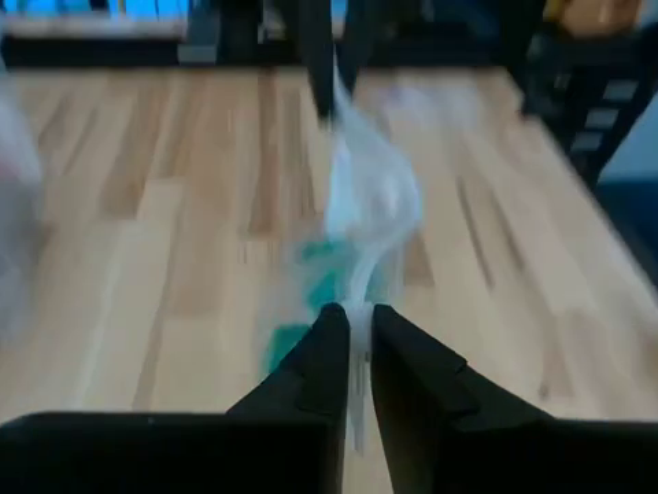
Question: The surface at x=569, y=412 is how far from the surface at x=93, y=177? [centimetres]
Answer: 48.8 cm

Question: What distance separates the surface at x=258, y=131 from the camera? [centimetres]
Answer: 54.2 cm

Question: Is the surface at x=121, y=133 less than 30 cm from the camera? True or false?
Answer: False

